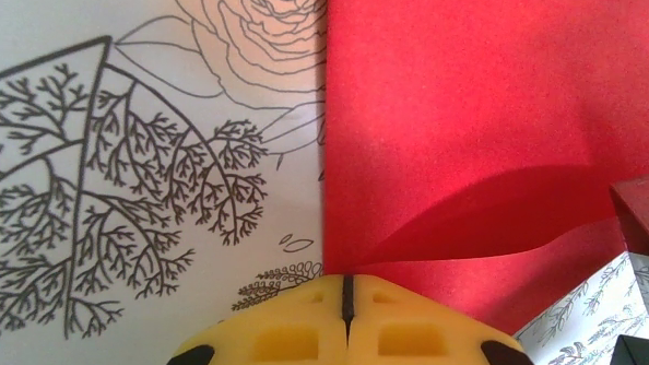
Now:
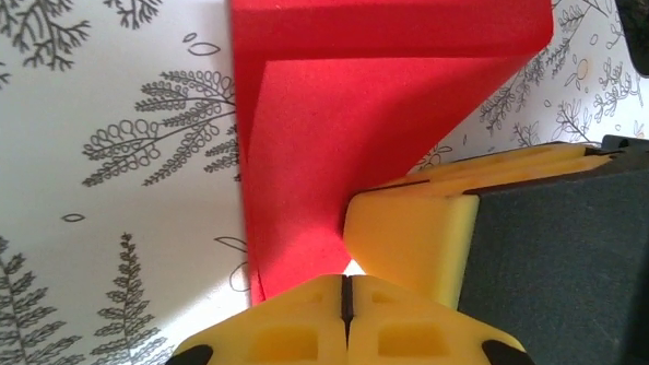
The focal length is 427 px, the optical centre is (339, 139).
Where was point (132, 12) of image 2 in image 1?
[234, 231]
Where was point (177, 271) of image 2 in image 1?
out of view
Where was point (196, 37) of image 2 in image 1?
[291, 237]
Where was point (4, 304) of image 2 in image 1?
out of view
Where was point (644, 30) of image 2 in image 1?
out of view
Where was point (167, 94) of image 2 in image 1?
[261, 291]
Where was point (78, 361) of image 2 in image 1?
out of view
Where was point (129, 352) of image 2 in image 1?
out of view
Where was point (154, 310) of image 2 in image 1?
out of view
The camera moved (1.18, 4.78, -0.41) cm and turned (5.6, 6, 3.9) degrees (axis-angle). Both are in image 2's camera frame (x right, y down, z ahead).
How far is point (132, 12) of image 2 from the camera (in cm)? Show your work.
In image 1: (234, 231)
Lens distortion: small
Corrected for the turn = (234, 231) rotated by (-5.6, -6, -3.9) degrees = (190, 289)
Disparity in y = 289 - 12 = 277 px
Pixels from centre = 289 - 139 = 150 px
Depth = (focal length × move down - pixels from centre × move ahead) / disparity = (427 × 4.78 - 150 × (-0.41)) / 277 = (2041.06 - (-61.5)) / 277 = 2102.56 / 277 = 7.6 cm
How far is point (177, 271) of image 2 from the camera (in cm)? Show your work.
In image 1: out of view, so can't triangulate
Depth by eye ≈ 9.2 cm
